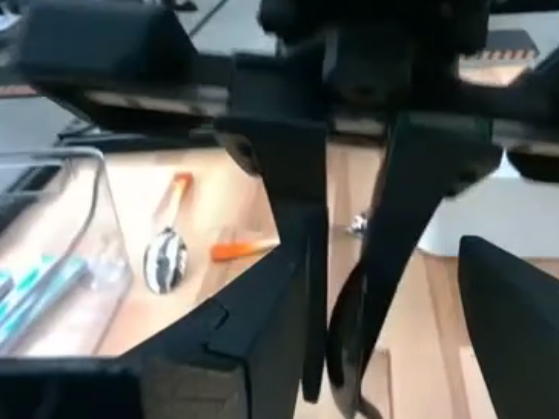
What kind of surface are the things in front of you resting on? They're on a light-coloured wooden tabletop.
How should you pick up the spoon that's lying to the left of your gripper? Close your fingers across the narrow orange handle rather than the smooth, rounded bowl, which could slip.
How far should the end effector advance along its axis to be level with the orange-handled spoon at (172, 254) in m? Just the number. 0.262
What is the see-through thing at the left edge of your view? A clear plastic container
